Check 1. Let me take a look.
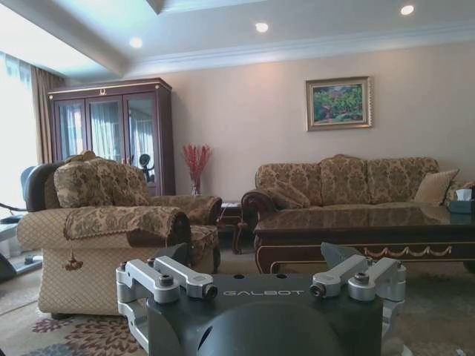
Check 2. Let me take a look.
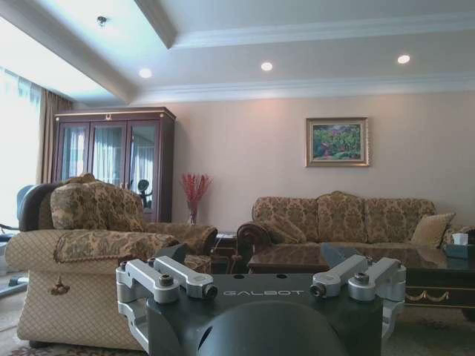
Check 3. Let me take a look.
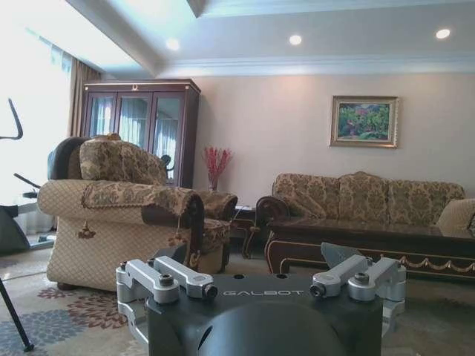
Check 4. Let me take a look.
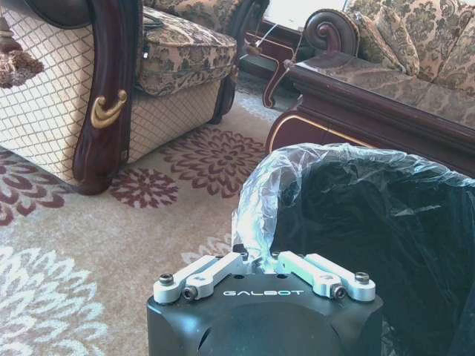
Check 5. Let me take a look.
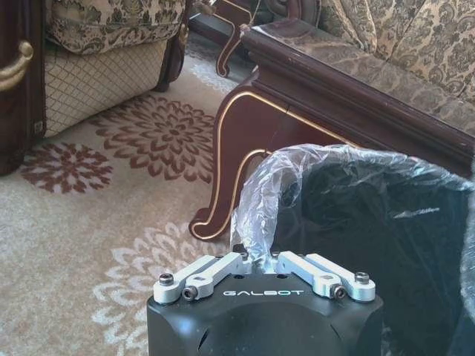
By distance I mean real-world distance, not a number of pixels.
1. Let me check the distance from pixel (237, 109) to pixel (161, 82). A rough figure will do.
It's about 0.8 m.
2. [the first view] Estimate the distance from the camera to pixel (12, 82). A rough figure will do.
Close to 3.4 m.
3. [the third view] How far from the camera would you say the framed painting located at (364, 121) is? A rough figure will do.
Around 3.6 m.
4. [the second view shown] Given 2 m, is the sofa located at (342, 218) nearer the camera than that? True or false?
False
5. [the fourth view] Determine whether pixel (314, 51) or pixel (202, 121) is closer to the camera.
Pixel (202, 121), it seems.
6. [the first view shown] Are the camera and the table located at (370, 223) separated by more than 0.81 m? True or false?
True
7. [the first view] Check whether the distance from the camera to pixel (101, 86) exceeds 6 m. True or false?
False
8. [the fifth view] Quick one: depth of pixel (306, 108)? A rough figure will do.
0.5 m or so.
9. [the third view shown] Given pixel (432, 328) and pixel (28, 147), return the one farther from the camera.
Pixel (28, 147), I'd say.
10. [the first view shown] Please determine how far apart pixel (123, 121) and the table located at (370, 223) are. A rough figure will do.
Somewhere around 3.0 m.
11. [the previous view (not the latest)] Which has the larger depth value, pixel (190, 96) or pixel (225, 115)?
It's pixel (225, 115).
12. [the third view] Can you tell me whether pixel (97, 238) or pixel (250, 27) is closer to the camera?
Pixel (97, 238) is closer to the camera.
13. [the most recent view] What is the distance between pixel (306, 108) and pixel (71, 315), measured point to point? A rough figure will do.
roughly 0.6 m
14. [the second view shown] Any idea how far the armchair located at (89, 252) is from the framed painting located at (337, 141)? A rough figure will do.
Around 3.1 m.
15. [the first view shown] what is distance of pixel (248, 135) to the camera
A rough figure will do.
Its depth is about 3.8 m.
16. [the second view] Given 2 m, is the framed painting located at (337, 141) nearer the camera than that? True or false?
False
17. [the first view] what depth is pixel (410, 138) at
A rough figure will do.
Roughly 3.5 m.
